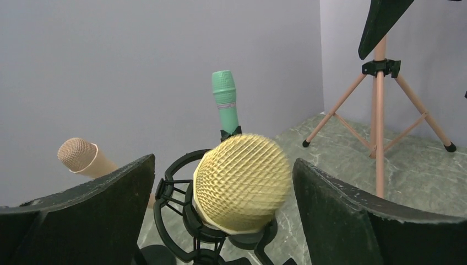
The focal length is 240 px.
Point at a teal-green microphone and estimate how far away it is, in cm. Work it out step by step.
Position in the image: (224, 90)
Endpoints: (217, 106), (236, 103)
Size in the image = sqrt((236 - 217)**2 + (106 - 103)**2) = 19 px
Actual size ~ 3.6 cm
Distance from the camera = focal length * actual size / size in the image = 240 * 3.6 / 19 = 45.5 cm
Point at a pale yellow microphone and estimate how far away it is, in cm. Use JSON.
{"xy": [80, 154], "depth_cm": 33.1}
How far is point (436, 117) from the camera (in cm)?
65.8
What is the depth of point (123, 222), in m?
0.11
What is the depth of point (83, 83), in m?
0.52
